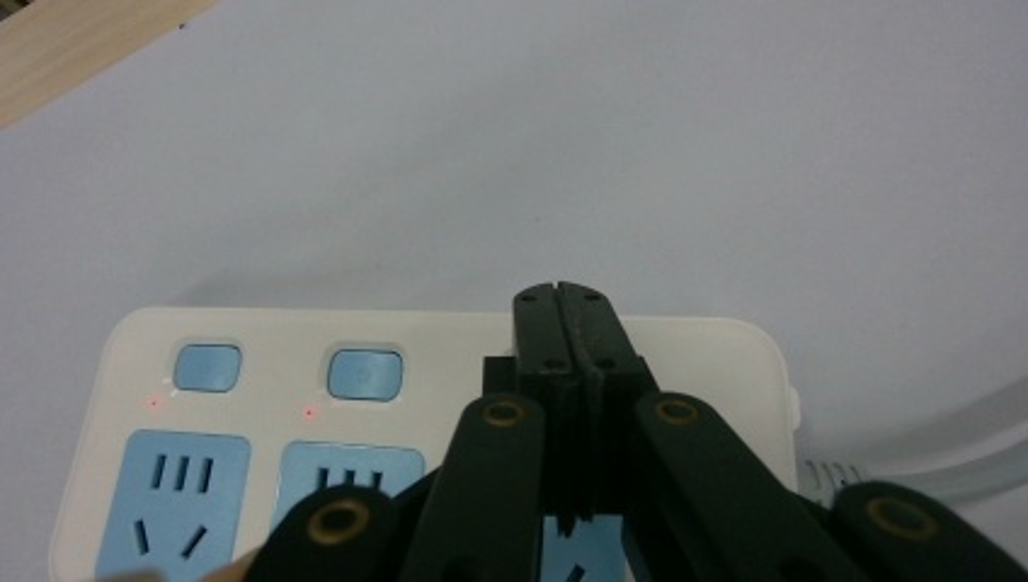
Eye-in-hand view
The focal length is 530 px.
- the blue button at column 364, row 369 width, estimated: 1 centimeter
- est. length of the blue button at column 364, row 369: 2 centimeters
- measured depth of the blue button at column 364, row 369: 12 centimeters
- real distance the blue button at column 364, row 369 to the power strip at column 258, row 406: 3 centimeters
